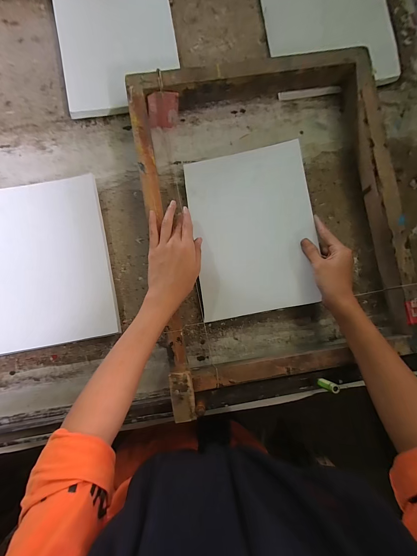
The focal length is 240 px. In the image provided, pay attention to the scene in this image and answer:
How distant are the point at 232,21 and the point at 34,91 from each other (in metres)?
0.387

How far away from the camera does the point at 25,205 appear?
40.2cm

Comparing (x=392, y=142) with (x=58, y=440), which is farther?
(x=392, y=142)

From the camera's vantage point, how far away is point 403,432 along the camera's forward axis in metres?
0.290

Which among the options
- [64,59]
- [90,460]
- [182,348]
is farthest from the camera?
[64,59]

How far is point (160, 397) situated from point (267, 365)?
182mm

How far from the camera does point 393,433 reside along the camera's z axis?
0.983ft

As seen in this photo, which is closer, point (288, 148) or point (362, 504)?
point (288, 148)

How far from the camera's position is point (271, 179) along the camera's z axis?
0.436m

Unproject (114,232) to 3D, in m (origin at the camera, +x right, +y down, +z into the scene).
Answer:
(-0.164, -0.074, 0.430)

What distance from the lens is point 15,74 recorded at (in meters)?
0.476

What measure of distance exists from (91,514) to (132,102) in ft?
1.749

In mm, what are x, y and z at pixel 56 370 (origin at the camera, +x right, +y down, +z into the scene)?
(-253, 156, 376)

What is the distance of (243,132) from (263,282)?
277 millimetres

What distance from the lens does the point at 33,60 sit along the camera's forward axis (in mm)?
484

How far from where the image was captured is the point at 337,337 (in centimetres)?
41.8

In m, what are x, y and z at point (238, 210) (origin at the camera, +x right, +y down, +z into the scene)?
(0.049, -0.109, 0.437)

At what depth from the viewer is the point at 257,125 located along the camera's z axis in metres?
0.486

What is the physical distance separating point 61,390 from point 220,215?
1.293ft

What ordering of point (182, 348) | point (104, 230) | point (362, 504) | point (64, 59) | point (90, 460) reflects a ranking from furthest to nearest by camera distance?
point (362, 504), point (64, 59), point (104, 230), point (182, 348), point (90, 460)

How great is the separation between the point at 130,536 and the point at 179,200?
0.427 metres

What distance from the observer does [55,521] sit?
0.525 feet

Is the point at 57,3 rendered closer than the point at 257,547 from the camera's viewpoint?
Yes
